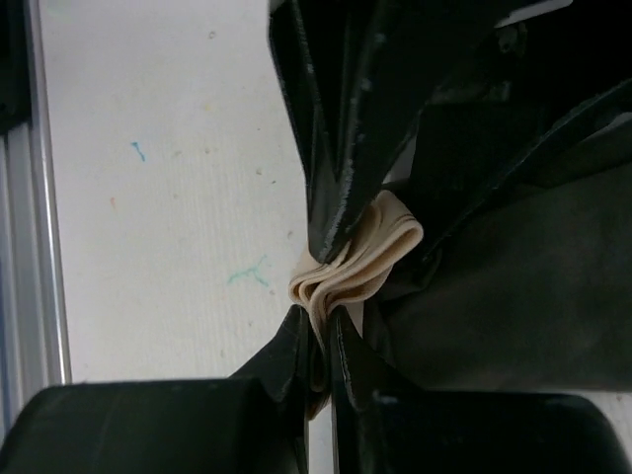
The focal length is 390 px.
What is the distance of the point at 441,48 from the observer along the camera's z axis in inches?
2.51

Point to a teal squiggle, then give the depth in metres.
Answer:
[249,274], 0.195 metres

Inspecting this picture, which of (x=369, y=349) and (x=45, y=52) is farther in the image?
(x=45, y=52)

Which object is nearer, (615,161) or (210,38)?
(615,161)

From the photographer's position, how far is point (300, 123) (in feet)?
0.39

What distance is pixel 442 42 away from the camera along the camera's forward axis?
0.206 ft

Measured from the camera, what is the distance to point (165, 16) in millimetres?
230

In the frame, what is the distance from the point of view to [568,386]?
0.420 feet

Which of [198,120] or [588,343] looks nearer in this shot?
[588,343]

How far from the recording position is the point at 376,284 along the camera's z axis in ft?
0.43

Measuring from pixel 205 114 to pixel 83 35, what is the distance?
0.13 metres

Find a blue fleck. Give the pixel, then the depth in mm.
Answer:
[136,146], 234 mm

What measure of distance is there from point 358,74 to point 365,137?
0.57 inches

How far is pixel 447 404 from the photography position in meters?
0.03

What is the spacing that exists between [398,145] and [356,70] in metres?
0.02

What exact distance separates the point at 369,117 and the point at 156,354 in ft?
0.65

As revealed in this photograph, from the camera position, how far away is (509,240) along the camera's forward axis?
0.14 metres

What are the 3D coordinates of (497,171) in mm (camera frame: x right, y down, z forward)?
(49, -20, 109)

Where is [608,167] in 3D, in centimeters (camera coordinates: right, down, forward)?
(9.1, -2.4, 12.3)
